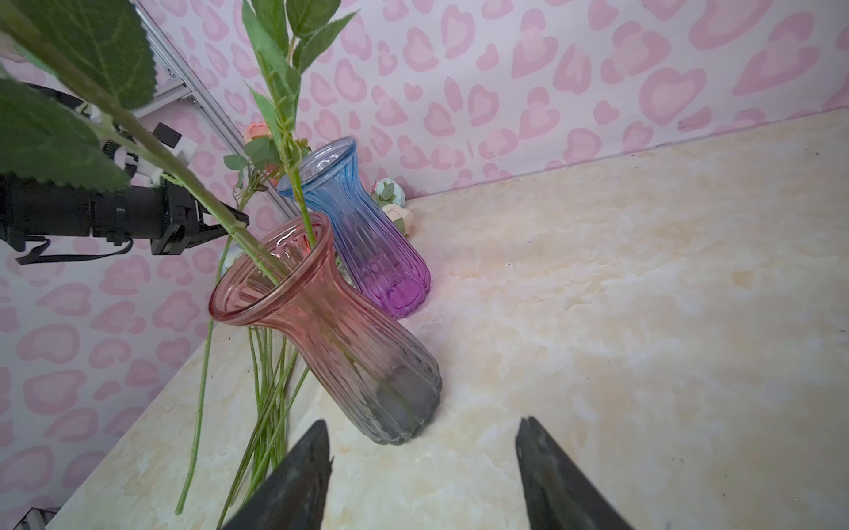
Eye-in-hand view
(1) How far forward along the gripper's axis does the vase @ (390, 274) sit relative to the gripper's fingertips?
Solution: 0.292 m
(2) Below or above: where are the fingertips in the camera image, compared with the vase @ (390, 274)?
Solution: below
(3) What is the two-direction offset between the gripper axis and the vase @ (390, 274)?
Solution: left by 0.044 m; down by 0.101 m
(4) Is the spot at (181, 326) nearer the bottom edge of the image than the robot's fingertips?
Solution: no
